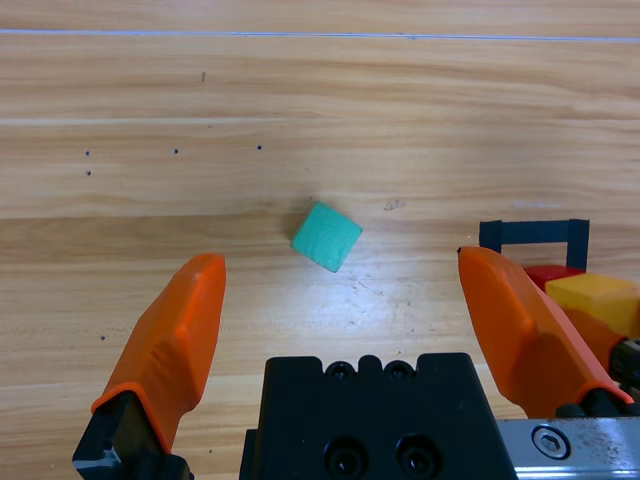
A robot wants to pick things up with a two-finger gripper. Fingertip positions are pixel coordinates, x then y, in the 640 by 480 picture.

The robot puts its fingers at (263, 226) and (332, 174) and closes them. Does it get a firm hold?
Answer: No

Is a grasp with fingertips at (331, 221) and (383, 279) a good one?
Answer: No

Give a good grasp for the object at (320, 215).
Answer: [[289, 213], [355, 253]]

